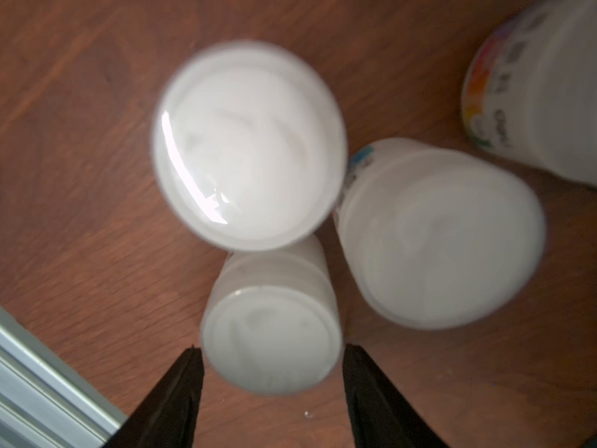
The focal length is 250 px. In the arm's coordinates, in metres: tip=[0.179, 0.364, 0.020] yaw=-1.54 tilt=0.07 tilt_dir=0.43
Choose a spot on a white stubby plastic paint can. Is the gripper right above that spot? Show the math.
White stubby plastic paint can: at (440, 221)
Where the gripper would land: (279, 340)
Gap right in the image ≈ 0.031 m
Gap up in the image ≈ 0.065 m
Image right, in the arm's axes = (cos(yaw), sin(yaw)) = (cos(-1.54), sin(-1.54)) = (0.031, -1.000)
Image up, in the arm's axes = (-sin(yaw), cos(yaw)) = (1.000, 0.031)
Move = gap right × image right + gap up × image up = 0.031 × (0.031, -1.000) + 0.065 × (1.000, 0.031) = (0.066, -0.029) m
Target = tip + move = (0.179, 0.364) + (0.066, -0.029) = (0.245, 0.335) m
Distance to move = √(0.066² + (-0.029)²) = 0.072 m
Lined up (within 0.02 m)? 0.072 ≥ 0.02, so no
